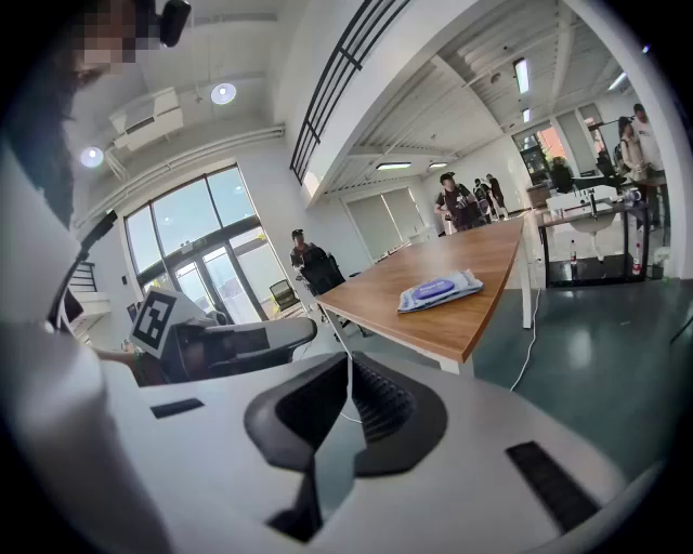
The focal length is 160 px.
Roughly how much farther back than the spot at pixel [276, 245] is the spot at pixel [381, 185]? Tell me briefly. By about 1.31 m.
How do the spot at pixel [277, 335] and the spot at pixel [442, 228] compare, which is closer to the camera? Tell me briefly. It's the spot at pixel [277, 335].
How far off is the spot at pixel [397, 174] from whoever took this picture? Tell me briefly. It's roughly 4.63 m from the lens.
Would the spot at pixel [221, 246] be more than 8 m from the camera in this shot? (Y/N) N
